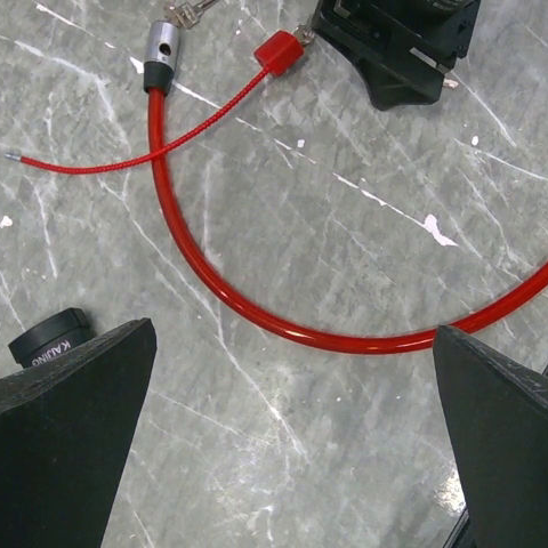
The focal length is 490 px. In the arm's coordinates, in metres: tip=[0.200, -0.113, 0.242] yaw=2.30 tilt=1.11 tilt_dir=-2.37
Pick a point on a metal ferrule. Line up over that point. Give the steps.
Metal ferrule: at (163, 31)
Spot straight below the gripper: (330, 366)
Offset right in the picture ≈ -0.142 m
Offset up in the picture ≈ 0.277 m
Picture right, in the arm's axes = (cos(yaw), sin(yaw)) = (cos(2.30), sin(2.30)) = (-0.666, 0.746)
Picture up, in the arm's axes = (-sin(yaw), cos(yaw)) = (-0.746, -0.666)
Move = offset right × picture right + offset up × picture up = -0.142 × (-0.666, 0.746) + 0.277 × (-0.746, -0.666) = (-0.112, -0.290) m
Goal = tip + move = (0.200, -0.113) + (-0.112, -0.290) = (0.088, -0.403) m
Distance to move = √((-0.112)² + (-0.290)²) = 0.311 m
Already lined up (within 0.02 m)? 0.311 ≥ 0.02, so no
